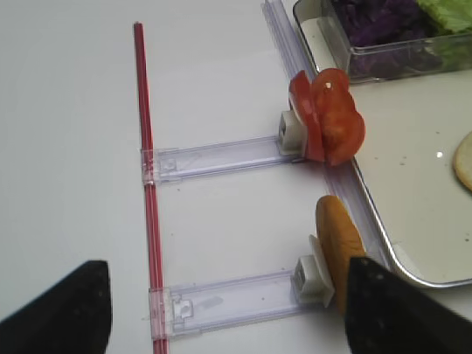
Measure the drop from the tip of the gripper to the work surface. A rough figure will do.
8 inches.
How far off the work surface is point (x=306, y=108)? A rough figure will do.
2 inches.
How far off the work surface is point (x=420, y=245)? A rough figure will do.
0 inches.
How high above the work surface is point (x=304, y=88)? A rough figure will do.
2 inches.
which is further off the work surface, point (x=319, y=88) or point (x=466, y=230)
Point (x=319, y=88).
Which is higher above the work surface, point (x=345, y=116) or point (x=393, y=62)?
Point (x=345, y=116).
